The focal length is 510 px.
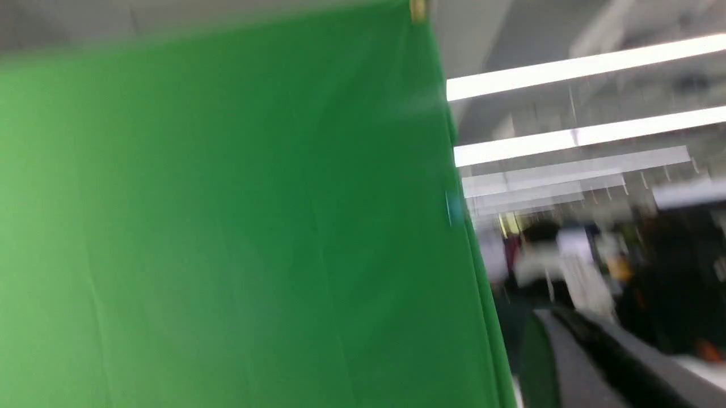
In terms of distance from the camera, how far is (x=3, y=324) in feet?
1.912

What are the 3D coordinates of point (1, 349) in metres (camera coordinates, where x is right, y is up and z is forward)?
(-0.420, -0.154, 0.581)

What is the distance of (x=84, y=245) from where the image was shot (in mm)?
587

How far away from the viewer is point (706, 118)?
385.3 centimetres

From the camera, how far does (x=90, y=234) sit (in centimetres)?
58.8

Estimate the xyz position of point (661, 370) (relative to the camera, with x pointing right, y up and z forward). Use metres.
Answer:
(0.048, -0.027, 0.087)

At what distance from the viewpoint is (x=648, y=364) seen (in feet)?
0.289

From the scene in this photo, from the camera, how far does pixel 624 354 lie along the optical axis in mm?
91

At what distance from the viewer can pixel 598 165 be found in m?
3.980

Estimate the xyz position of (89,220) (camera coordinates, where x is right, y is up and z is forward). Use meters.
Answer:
(-0.324, -0.008, 0.590)

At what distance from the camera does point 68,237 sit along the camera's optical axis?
1.932 ft

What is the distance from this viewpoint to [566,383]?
0.275 ft
